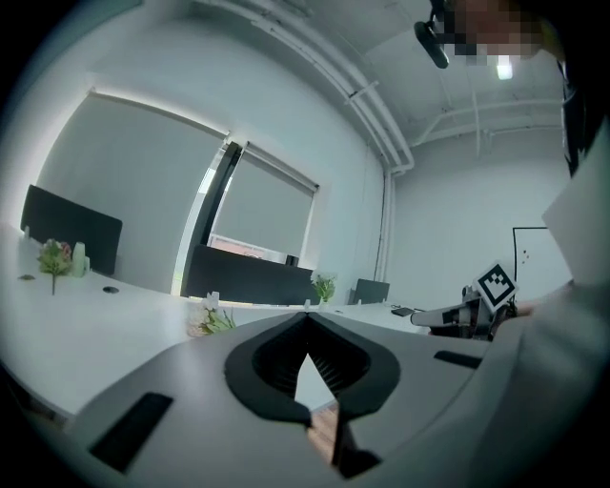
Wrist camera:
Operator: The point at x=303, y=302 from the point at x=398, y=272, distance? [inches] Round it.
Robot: Looks like 60 in.
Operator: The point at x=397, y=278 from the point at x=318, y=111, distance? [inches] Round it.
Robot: Looks like 86 in.
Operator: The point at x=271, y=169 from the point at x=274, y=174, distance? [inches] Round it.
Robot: Looks like 2 in.
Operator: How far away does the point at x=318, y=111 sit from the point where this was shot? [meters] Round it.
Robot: I'd estimate 1.12 m.
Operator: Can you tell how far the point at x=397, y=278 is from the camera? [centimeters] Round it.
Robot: About 171 cm from the camera.
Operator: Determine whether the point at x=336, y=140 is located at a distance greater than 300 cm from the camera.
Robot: no
